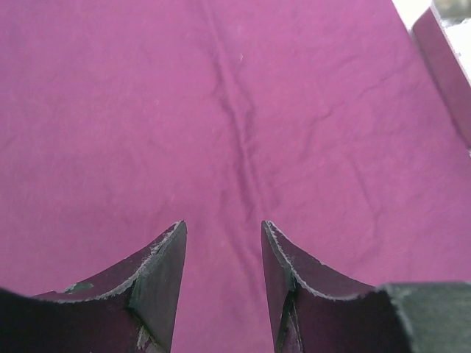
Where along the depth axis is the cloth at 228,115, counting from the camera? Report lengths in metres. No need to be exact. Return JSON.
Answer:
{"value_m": 0.31}
